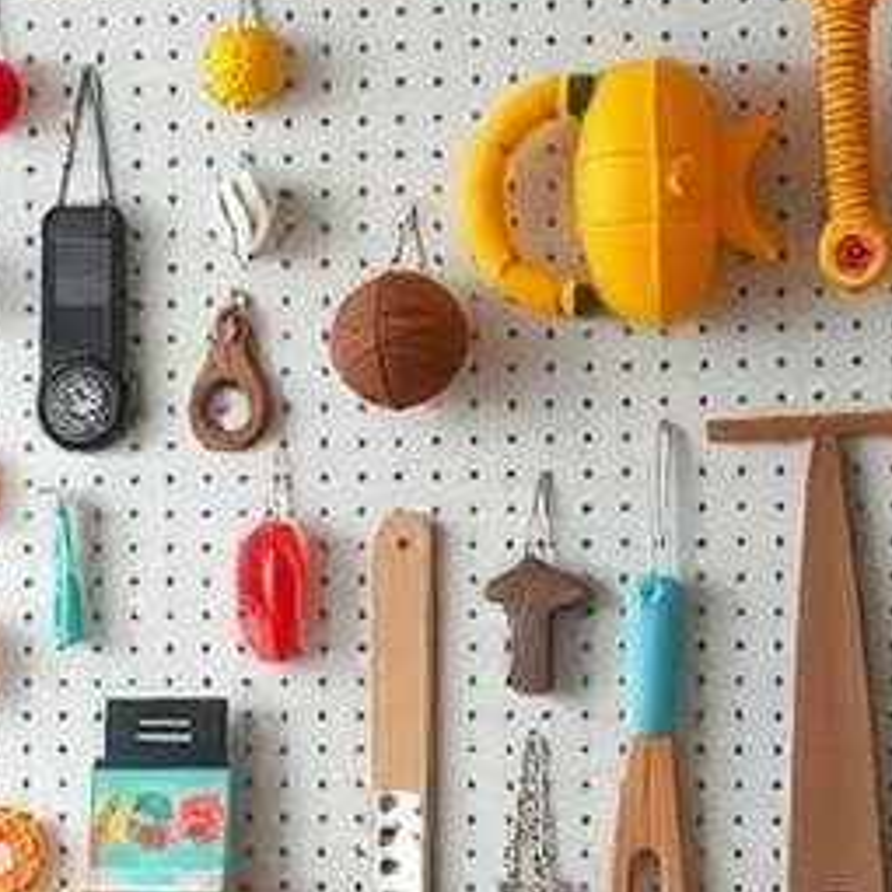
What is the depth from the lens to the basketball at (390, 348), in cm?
574.2
